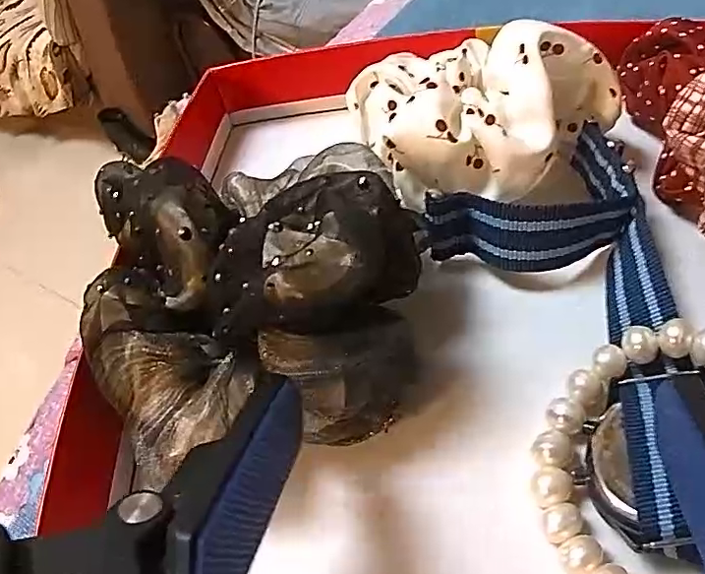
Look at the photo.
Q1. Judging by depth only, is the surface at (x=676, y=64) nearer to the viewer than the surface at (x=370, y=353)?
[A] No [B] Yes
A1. [A] No

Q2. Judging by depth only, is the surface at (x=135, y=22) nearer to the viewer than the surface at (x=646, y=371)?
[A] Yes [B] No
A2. [B] No

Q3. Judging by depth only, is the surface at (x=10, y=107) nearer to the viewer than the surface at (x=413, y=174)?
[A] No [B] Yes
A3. [A] No

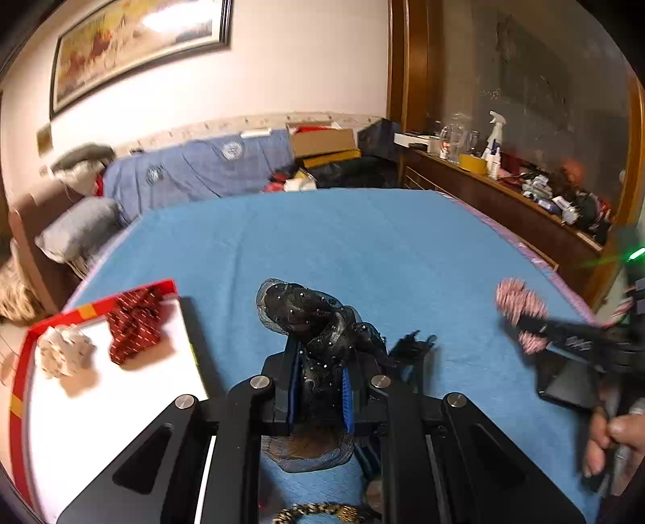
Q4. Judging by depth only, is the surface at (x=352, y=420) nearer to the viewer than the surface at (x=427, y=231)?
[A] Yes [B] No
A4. [A] Yes

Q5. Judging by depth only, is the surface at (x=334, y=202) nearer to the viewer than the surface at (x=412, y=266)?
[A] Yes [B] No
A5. [B] No

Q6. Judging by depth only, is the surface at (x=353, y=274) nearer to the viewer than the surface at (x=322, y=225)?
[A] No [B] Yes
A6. [B] Yes

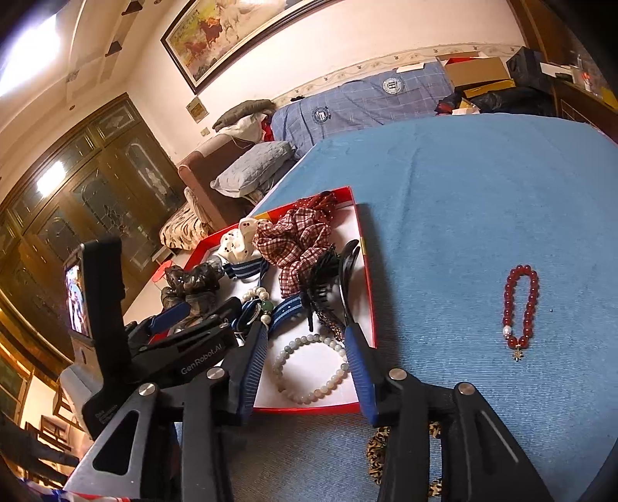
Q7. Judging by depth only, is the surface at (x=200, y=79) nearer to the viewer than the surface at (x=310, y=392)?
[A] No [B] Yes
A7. [A] No

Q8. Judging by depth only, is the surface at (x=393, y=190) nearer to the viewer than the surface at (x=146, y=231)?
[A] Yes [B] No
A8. [A] Yes

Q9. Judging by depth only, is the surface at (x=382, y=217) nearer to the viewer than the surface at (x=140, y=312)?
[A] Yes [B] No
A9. [A] Yes

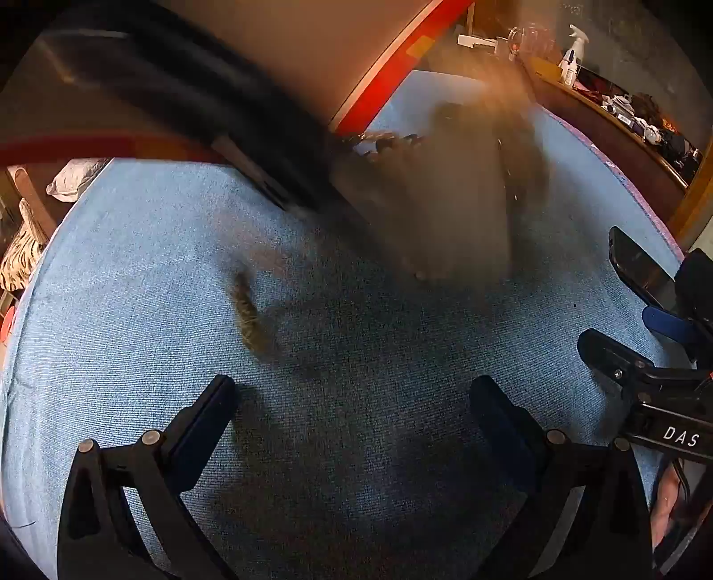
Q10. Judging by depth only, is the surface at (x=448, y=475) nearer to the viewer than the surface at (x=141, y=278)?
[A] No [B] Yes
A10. [B] Yes

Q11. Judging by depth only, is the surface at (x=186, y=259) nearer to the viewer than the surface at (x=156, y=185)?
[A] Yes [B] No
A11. [A] Yes

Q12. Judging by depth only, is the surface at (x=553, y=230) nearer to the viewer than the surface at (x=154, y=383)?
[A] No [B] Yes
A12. [A] No

